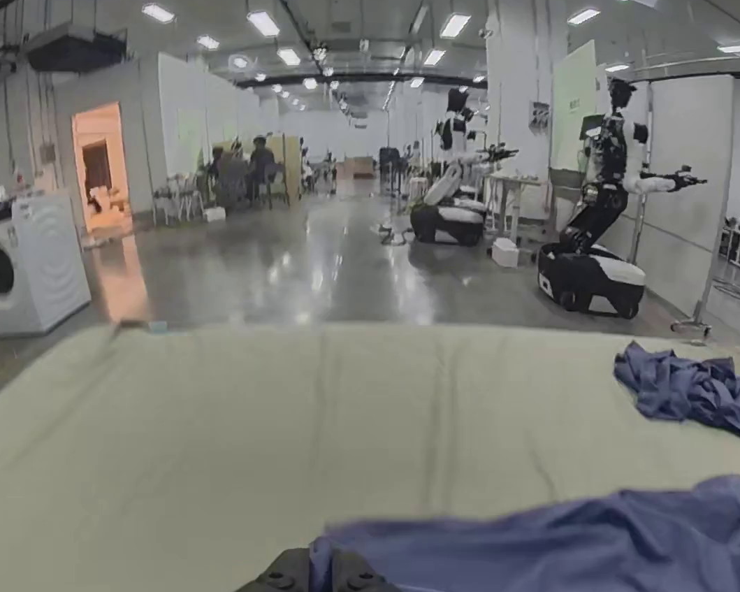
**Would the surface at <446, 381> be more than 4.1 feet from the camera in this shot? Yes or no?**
no

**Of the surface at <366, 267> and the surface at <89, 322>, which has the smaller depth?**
the surface at <89, 322>

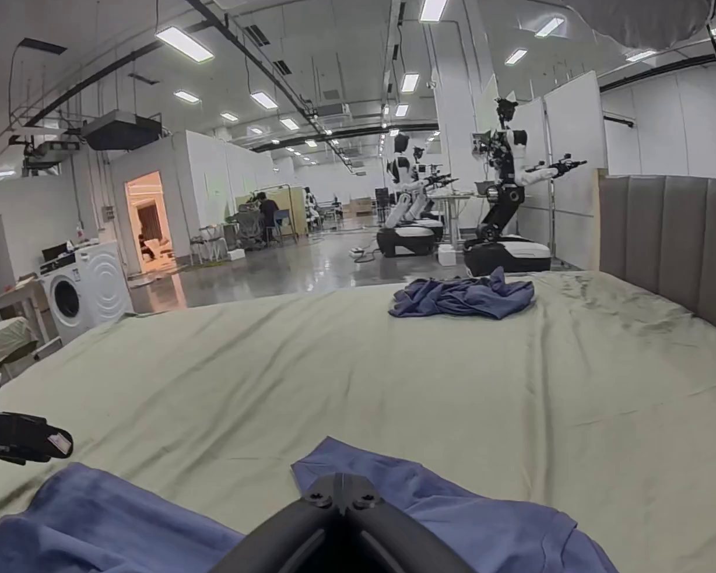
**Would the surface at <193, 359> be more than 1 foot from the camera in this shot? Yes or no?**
yes

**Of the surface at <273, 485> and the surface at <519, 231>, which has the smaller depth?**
the surface at <273, 485>

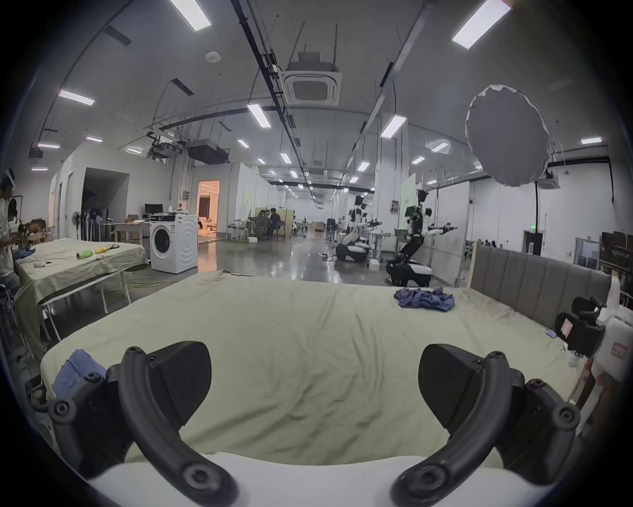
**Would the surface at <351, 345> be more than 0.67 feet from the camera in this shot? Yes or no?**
yes

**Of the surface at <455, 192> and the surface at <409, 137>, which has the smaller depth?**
the surface at <455, 192>

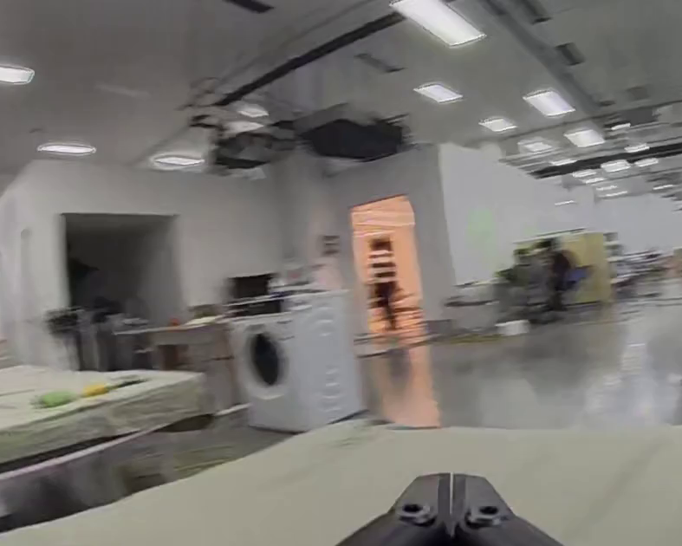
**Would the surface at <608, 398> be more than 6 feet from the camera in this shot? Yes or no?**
yes

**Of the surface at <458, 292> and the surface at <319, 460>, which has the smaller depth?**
the surface at <319, 460>

